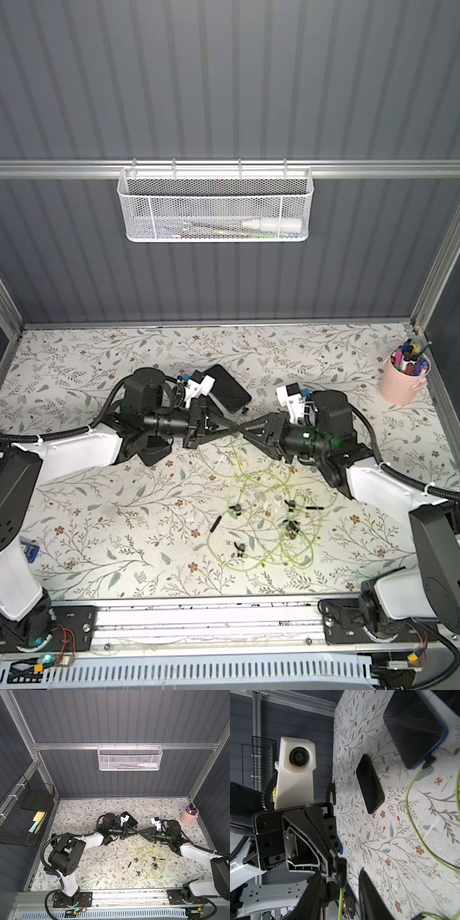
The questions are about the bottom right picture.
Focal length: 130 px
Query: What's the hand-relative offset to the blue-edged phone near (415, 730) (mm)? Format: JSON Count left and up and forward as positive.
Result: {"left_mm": -117, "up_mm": 94, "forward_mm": 176}
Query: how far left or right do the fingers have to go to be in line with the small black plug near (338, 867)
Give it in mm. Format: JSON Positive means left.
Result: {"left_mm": 3}
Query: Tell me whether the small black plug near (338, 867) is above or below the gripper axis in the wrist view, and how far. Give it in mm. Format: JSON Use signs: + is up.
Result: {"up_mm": 9}
